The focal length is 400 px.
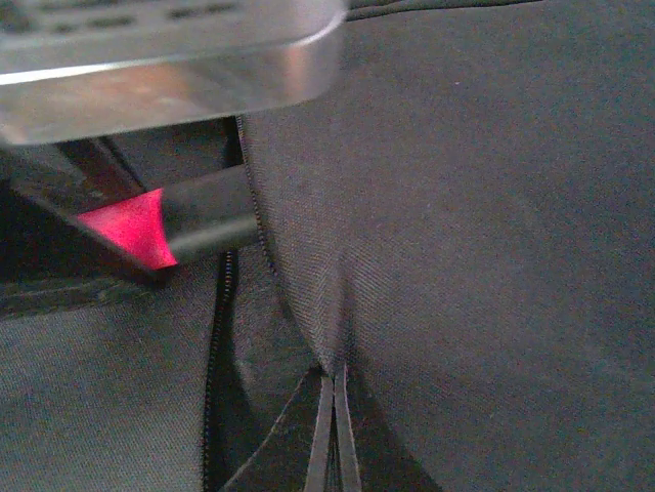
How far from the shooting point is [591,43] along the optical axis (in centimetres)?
23.6

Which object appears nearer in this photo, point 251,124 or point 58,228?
point 58,228

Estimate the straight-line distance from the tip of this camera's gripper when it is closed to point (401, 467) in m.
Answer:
0.044

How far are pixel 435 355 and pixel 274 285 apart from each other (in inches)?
2.51

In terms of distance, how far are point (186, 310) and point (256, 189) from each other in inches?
1.89

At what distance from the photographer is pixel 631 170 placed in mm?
202

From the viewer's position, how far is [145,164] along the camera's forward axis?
0.512 ft

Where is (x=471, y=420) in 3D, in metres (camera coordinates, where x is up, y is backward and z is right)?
(-0.061, -0.139, 0.050)

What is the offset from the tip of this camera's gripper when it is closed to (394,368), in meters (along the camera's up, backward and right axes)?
(-0.010, -0.046, 0.022)

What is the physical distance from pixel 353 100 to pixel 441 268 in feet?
0.302

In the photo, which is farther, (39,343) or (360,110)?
(360,110)

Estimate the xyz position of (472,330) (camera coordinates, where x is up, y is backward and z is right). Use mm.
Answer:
(-33, -153, 55)

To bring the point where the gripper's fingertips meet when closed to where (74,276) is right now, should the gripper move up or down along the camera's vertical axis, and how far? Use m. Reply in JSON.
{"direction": "up", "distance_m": 0.028}

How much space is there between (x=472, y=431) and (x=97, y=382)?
4.93 inches

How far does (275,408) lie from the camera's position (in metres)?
0.125

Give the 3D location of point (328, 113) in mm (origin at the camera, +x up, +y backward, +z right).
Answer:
(61, -186, 0)

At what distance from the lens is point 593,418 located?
0.483 ft

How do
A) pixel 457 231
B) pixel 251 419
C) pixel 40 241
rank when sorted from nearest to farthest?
pixel 40 241 < pixel 251 419 < pixel 457 231

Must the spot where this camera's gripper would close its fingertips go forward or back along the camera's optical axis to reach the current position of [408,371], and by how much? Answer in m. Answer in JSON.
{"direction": "forward", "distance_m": 0.047}

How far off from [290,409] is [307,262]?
7.6 cm

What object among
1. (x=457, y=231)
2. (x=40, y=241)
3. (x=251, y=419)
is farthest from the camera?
(x=457, y=231)

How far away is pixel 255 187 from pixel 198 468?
89 millimetres

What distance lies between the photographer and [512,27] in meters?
0.234

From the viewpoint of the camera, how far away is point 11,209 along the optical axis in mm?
67

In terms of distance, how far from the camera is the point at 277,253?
13.7cm

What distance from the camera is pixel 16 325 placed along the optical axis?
130 millimetres

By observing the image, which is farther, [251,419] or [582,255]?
[582,255]
